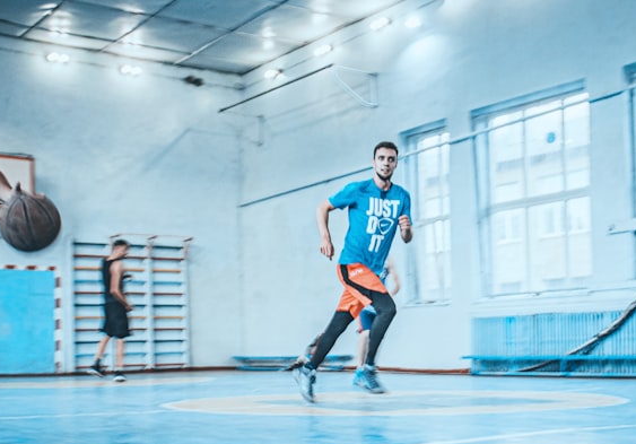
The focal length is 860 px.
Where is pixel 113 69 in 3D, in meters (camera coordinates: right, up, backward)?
(-3.49, 2.60, -15.24)

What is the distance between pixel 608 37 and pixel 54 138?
8988 millimetres

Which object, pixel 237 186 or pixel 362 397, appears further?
pixel 237 186

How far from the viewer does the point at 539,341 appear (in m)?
9.87

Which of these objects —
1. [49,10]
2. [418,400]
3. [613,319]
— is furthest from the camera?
[49,10]

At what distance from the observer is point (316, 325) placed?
45.6 ft

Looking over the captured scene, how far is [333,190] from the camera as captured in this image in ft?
44.5

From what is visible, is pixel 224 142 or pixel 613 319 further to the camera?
pixel 224 142

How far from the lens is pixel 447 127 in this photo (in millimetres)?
11589

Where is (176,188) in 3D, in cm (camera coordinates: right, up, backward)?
(-250, 59, -1558)

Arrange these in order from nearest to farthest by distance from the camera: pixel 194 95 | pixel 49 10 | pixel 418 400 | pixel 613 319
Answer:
1. pixel 418 400
2. pixel 613 319
3. pixel 49 10
4. pixel 194 95

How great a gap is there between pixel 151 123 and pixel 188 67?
4.14 ft

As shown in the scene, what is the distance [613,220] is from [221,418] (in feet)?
20.5

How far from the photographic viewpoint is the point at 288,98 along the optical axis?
592 inches

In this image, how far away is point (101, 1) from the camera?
12892 millimetres

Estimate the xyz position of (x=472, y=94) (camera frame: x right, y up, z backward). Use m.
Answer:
(2.00, 1.64, -11.17)

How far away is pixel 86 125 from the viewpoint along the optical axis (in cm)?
1482

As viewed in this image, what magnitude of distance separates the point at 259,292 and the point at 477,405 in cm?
1079

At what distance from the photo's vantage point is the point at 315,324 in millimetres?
13945

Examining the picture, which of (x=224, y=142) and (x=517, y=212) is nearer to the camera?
(x=517, y=212)

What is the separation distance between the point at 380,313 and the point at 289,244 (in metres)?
9.03

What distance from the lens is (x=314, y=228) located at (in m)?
14.0

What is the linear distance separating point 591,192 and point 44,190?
881 cm
